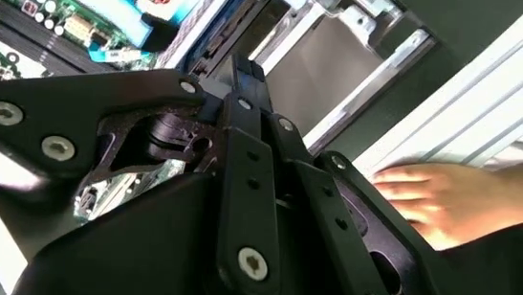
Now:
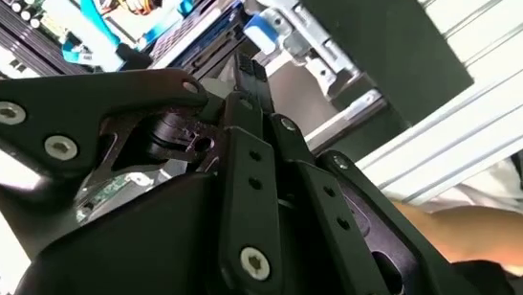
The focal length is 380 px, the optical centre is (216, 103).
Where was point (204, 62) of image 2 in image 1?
[232, 31]
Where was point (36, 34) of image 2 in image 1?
[62, 41]
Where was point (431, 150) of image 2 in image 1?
[485, 105]
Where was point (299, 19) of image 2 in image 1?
out of view
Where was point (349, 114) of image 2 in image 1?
[395, 61]
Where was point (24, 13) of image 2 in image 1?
[47, 22]
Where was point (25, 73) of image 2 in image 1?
hidden
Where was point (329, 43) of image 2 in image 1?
out of view
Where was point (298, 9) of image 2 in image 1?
out of view
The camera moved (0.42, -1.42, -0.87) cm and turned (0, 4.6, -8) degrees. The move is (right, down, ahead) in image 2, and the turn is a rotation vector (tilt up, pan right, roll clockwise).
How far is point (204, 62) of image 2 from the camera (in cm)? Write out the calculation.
Match in image 1: (232, 31)
Lens distortion: small
Without the rotation = (232, 31) rotated by (0, -4.6, 8) degrees = (211, 32)
Disparity in y = 32 − 62 = -30 px
Pixels from centre = 32 − 103 = -71 px
Depth = (focal length × move down − pixels from centre × move ahead) ÷ disparity = (380 × (-1.42) − (-71) × (-0.87)) ÷ (-30) = (-539.6 − 61.77) ÷ (-30) = -601.37 ÷ (-30) = 20.0 cm
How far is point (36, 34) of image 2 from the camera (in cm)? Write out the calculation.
Match in image 1: (62, 41)
Lens distortion: small
Without the rotation = (62, 41) rotated by (0, -4.6, 8) degrees = (36, 15)
Disparity in y = 15 − 34 = -19 px
Pixels from centre = 15 − 103 = -88 px
Depth = (focal length × move down − pixels from centre × move ahead) ÷ disparity = (380 × (-1.42) − (-88) × (-0.87)) ÷ (-19) = (-539.6 − 76.56) ÷ (-19) = -616.16 ÷ (-19) = 32.4 cm
